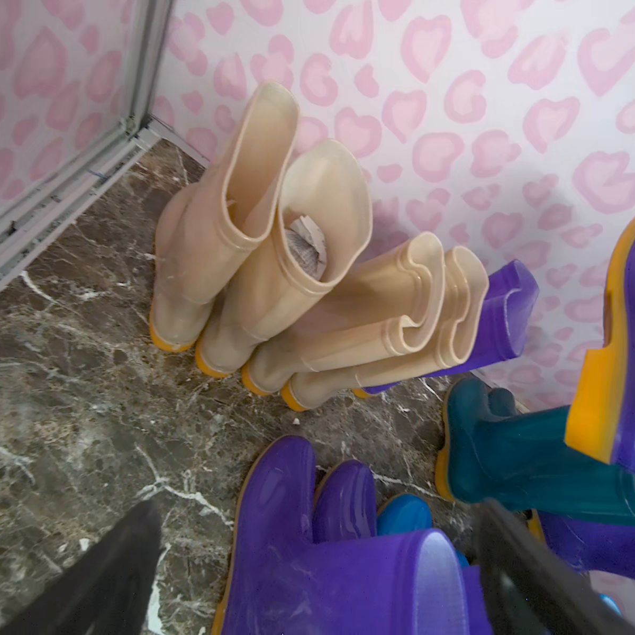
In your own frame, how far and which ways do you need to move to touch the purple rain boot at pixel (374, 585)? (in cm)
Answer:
4 to the right, 15 down, 6 forward
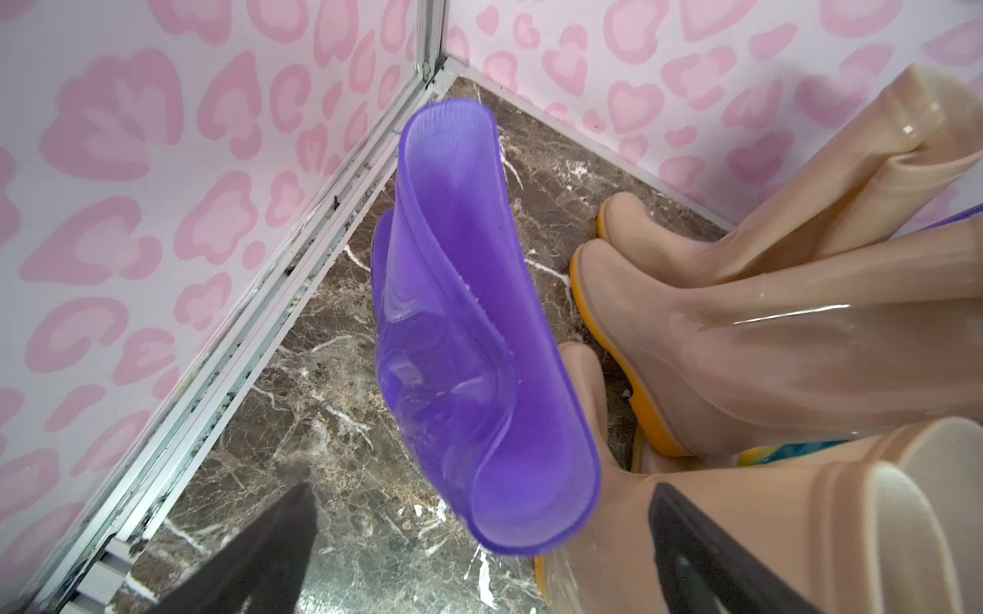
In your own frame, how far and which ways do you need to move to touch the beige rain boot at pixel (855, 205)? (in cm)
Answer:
26 to the right, 4 up, 18 forward
